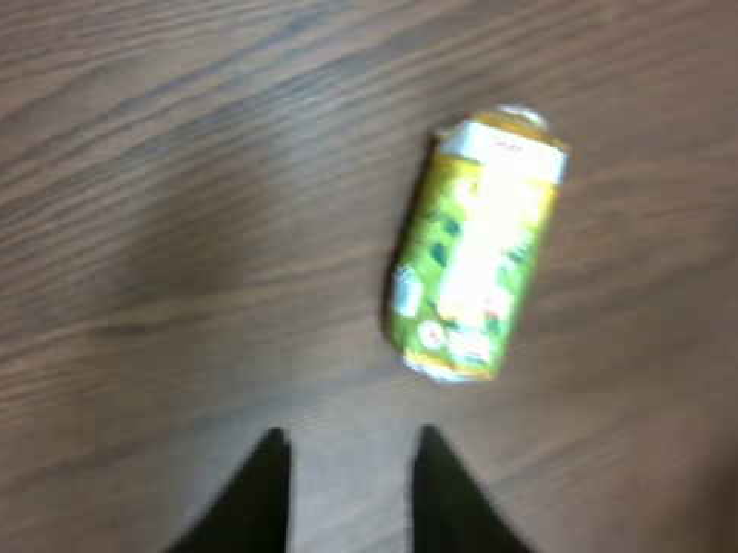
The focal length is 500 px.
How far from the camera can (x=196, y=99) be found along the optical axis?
247 millimetres

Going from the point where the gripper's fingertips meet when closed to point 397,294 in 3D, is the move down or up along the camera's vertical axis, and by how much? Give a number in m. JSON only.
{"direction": "up", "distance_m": 0.025}

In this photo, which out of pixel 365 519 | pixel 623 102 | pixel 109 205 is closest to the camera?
pixel 109 205

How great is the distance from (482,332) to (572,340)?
0.291 ft

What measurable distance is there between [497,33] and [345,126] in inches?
3.84

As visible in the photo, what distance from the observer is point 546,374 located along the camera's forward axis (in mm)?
324

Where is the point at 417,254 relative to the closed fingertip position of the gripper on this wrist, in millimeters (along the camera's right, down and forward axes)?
(31, -46, 166)

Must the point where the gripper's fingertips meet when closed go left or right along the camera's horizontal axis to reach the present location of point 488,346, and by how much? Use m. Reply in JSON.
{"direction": "right", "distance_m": 0.069}

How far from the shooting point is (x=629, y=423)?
13.66 inches

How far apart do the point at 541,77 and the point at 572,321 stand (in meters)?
0.148

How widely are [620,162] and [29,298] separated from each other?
0.340 m

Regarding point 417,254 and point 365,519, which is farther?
point 365,519

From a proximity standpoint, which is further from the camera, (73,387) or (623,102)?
(623,102)

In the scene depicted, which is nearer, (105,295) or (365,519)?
(105,295)

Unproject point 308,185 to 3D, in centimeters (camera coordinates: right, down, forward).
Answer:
(-3.3, -4.9, 26.8)

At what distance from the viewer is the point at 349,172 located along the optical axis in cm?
27.1

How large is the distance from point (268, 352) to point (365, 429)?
78 millimetres

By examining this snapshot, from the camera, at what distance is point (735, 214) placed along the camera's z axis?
329mm

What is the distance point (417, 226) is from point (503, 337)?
0.254 ft

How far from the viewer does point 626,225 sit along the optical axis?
31.4 centimetres

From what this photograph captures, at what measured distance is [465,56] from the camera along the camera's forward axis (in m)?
0.272

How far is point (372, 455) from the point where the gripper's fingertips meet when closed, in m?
0.228

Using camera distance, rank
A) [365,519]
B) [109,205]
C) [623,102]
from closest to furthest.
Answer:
[109,205] → [623,102] → [365,519]

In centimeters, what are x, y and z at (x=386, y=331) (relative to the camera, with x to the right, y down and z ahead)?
(0.9, 3.0, 27.9)

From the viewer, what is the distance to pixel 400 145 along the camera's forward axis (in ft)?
0.899

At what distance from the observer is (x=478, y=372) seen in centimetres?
27.2

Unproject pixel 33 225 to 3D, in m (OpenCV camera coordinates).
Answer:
(-0.170, -0.026, 0.242)
